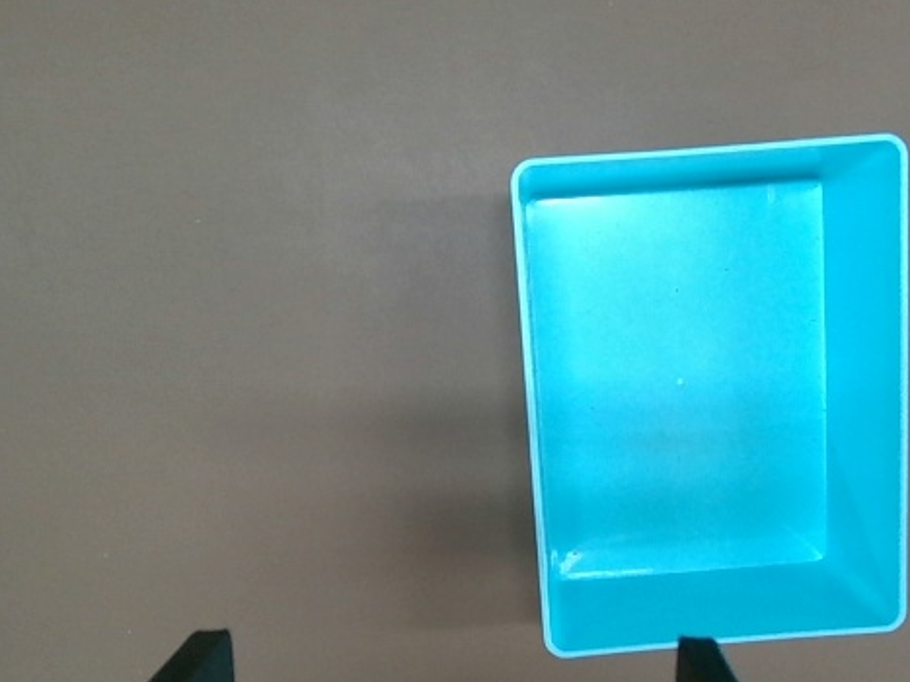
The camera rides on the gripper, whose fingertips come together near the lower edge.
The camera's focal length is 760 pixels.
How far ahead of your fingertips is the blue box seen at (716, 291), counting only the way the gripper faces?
Approx. 41 centimeters.

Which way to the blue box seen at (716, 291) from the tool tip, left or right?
For the blue box seen at (716, 291), it's right.

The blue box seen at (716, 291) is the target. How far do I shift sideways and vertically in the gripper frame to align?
Move the gripper 17 centimeters right and 8 centimeters up.

